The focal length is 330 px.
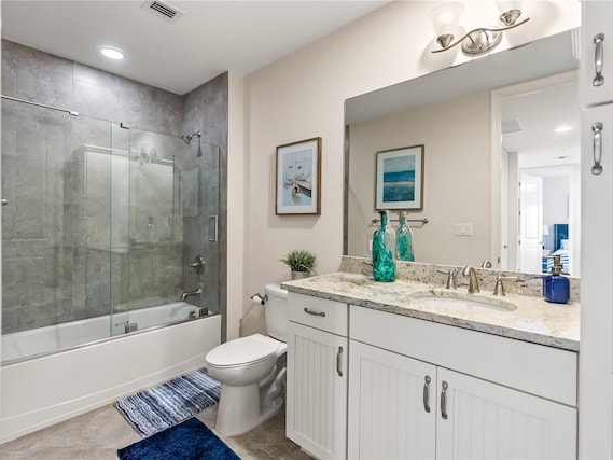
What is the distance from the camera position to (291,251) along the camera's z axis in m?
2.44

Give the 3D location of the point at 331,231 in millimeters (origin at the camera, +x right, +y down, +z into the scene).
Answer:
(167, 8, 2183)

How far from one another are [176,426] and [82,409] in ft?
2.17

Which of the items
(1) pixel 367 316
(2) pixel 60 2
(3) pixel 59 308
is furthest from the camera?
(3) pixel 59 308

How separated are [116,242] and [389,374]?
2.30 metres

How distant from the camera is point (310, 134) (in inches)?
90.2

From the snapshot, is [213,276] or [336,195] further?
[213,276]

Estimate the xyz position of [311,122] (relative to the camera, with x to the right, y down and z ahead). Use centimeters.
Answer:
(4, -75, 229)

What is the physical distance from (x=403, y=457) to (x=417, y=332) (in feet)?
1.66

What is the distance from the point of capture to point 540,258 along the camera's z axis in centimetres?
145

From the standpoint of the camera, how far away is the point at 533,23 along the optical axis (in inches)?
56.2

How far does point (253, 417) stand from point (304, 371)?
0.63 metres

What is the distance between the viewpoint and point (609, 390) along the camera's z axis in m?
0.86

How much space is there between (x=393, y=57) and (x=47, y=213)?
2.65 metres

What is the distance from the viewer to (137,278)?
2714 mm

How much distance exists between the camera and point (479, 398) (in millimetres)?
1091

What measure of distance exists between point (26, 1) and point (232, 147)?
1424 millimetres

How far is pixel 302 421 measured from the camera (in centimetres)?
162

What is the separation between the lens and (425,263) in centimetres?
177

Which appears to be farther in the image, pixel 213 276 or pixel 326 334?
pixel 213 276

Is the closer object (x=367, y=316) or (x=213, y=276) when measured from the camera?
(x=367, y=316)

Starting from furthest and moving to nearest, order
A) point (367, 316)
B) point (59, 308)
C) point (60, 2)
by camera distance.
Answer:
point (59, 308) → point (60, 2) → point (367, 316)

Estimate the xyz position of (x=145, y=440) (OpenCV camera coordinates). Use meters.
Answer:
(-0.88, 1.16, 1.82)
